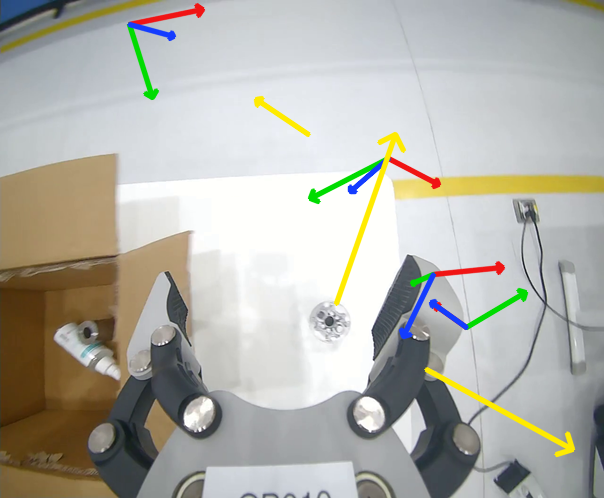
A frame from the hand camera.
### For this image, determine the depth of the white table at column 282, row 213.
40 centimeters

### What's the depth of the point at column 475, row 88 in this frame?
117 centimeters

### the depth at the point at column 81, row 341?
34 centimeters

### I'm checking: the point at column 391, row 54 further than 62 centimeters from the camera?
yes

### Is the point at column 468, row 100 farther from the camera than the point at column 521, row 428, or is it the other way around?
the point at column 468, row 100

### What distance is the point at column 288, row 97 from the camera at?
117 centimeters

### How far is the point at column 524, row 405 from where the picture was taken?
79 centimeters

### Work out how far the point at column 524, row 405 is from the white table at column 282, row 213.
117 centimeters

